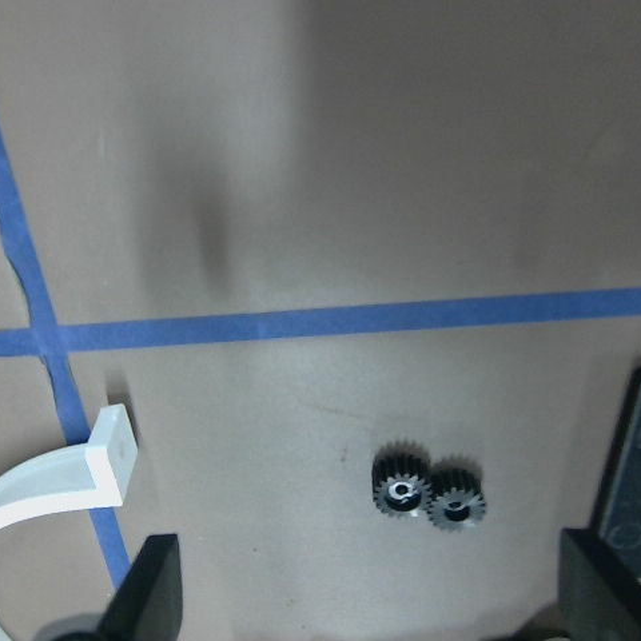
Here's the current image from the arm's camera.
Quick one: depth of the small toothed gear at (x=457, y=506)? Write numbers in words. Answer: Two hundred twenty-six millimetres
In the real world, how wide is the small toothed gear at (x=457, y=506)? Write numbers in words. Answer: Nineteen millimetres
